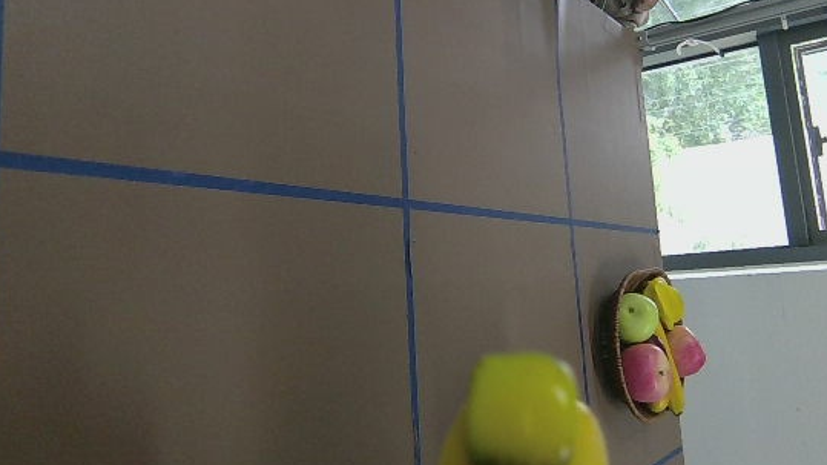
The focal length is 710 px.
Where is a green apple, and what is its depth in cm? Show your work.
Pixel: (639, 316)
Edges: (639, 293), (639, 341)
Apparent size = 341 − 293 = 48 px
Real size ≈ 7.3 cm
Depth = focal length × real size / apparent size = 710 × 7.3 / 48 = 108.0 cm
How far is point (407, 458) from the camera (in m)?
0.680
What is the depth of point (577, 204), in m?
1.092
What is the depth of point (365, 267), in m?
0.669
